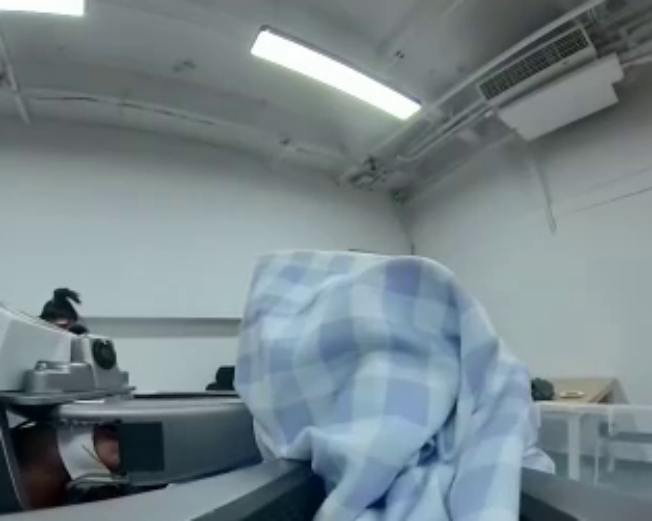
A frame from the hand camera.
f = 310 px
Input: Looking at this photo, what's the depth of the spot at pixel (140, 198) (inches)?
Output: 98.8
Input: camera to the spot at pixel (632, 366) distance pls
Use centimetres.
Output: 150.5
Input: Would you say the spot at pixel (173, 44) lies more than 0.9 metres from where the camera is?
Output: Yep.
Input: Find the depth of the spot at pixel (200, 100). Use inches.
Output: 96.0
